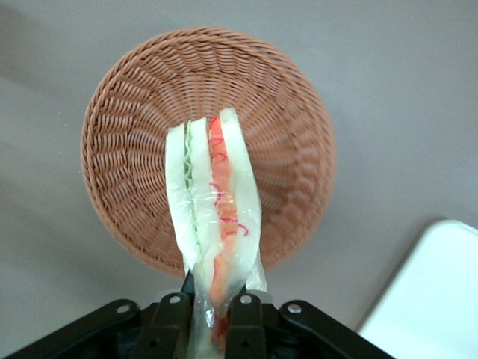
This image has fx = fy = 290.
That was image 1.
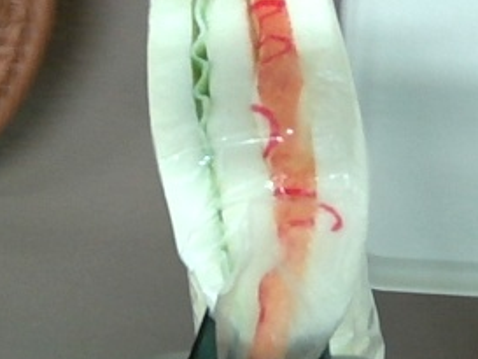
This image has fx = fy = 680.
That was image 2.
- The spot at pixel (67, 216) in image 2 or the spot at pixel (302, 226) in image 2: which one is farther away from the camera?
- The spot at pixel (67, 216) in image 2
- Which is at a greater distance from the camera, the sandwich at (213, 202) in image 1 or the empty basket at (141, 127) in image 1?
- The empty basket
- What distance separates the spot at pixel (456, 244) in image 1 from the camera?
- Approximately 37.9 cm
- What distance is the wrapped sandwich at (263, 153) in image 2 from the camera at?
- Approximately 14.8 cm
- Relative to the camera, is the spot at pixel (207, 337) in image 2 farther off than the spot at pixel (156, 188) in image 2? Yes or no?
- No
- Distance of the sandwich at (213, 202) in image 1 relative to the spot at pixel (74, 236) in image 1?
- Approximately 36.1 cm
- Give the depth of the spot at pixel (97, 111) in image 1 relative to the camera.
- Approximately 32.1 cm
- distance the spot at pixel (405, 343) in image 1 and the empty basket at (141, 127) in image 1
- Approximately 47.8 cm
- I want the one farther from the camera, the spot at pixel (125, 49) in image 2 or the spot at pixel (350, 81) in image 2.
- The spot at pixel (125, 49) in image 2
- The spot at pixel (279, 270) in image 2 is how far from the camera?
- Approximately 13.7 cm
